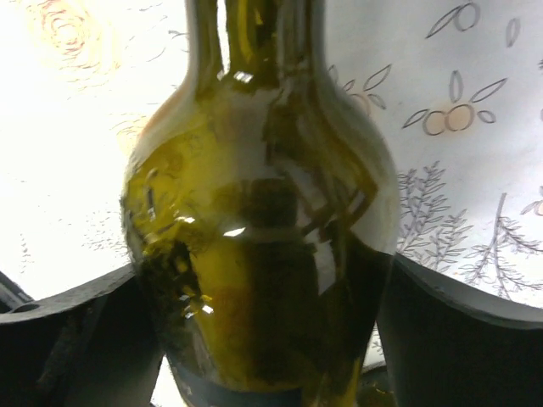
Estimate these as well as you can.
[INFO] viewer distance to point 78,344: 3 in
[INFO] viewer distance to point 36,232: 6 in
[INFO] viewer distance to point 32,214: 6 in
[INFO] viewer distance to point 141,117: 5 in
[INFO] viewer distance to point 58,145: 5 in
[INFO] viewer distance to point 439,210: 5 in
